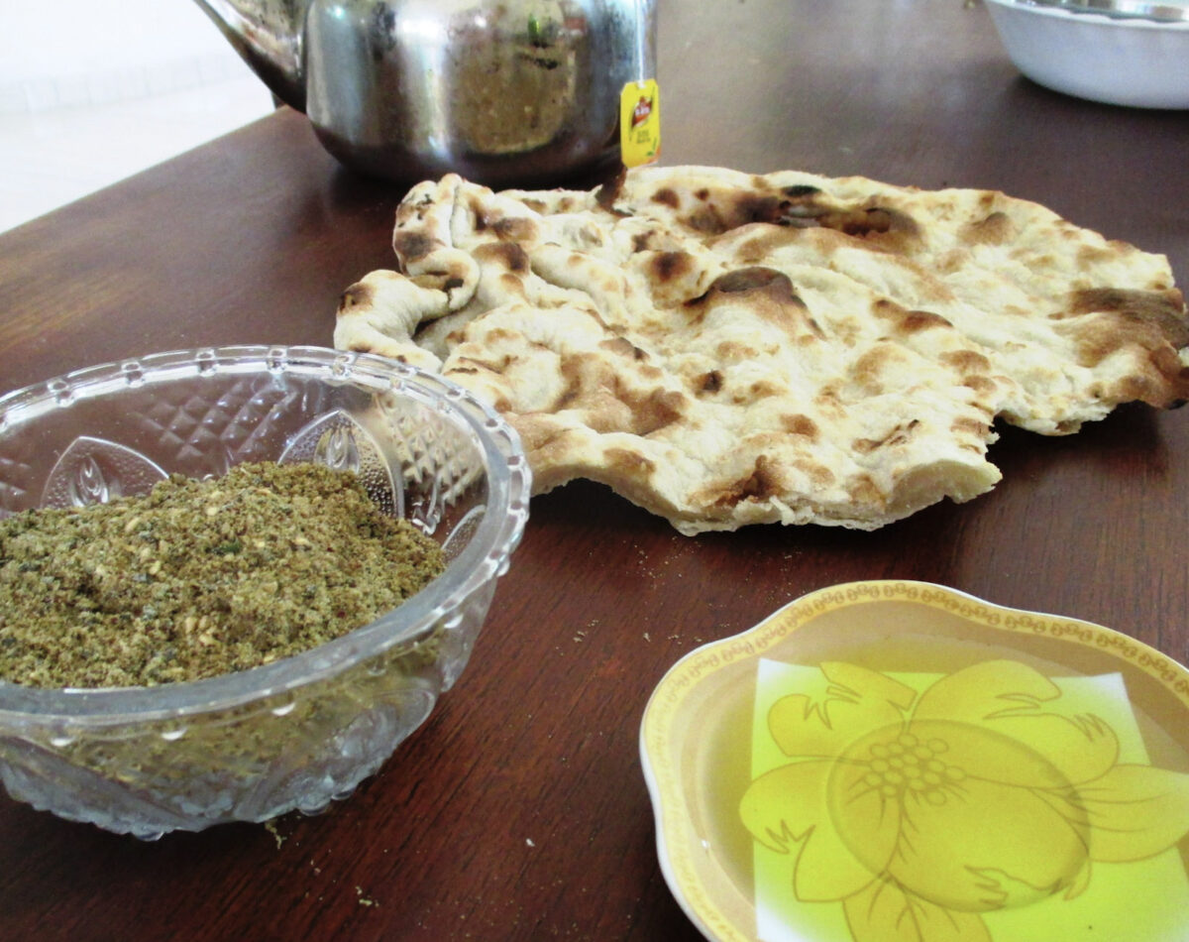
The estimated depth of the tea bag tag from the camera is 60 centimetres.
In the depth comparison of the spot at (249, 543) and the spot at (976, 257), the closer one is the spot at (249, 543).
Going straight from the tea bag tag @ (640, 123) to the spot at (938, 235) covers 13 centimetres.
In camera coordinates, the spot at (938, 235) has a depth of 54 centimetres.
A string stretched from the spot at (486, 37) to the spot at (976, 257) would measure 18 centimetres.
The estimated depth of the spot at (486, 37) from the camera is 56 centimetres.
